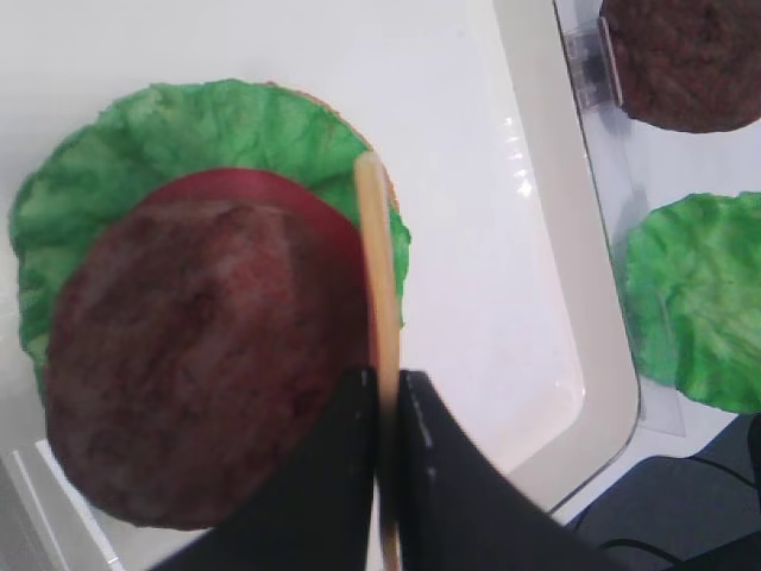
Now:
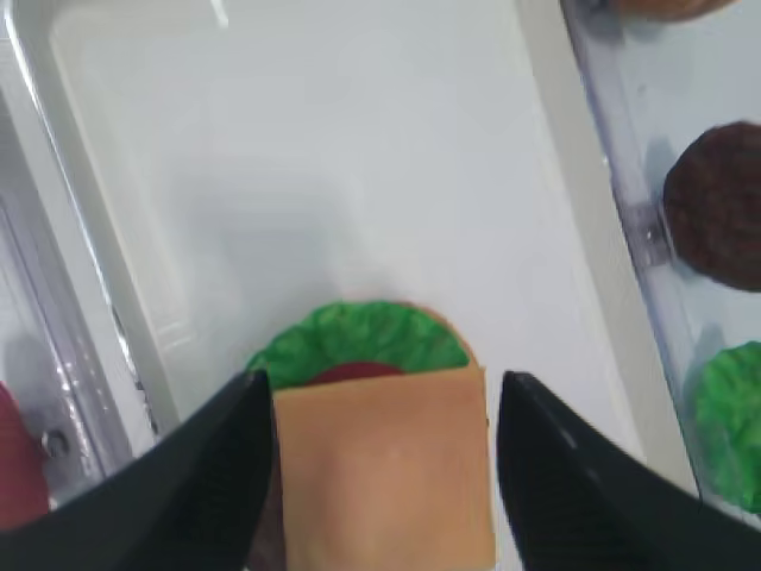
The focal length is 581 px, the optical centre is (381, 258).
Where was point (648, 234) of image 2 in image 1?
[580, 72]
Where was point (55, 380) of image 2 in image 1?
out of view
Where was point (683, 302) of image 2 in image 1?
[613, 158]
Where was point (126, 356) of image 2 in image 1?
out of view
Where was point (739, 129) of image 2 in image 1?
out of view
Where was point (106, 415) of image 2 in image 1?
out of view
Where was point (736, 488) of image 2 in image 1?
[663, 360]
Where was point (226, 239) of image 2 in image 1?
out of view
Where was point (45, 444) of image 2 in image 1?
out of view
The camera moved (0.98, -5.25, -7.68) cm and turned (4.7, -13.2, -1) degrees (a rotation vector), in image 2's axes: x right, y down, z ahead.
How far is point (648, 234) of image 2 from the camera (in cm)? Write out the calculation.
Match in image 1: (580, 72)
Lens distortion: small
Without the rotation = (580, 72) rotated by (-4.7, 13.2, 1) degrees = (742, 110)
Shift in y = 110 - 234 = -124 px
Pixels from centre = 110 - 258 = -148 px
Depth = (focal length × move down - pixels from centre × move ahead) / shift = (581 × (-5.25) - (-148) × (-7.68)) / (-124) = (-3050.25 - 1136.64) / (-124) = -4186.89 / (-124) = 33.8 cm
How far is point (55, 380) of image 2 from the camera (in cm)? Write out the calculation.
Match in image 1: out of view, so can't triangulate
Depth ≈ 24.7 cm
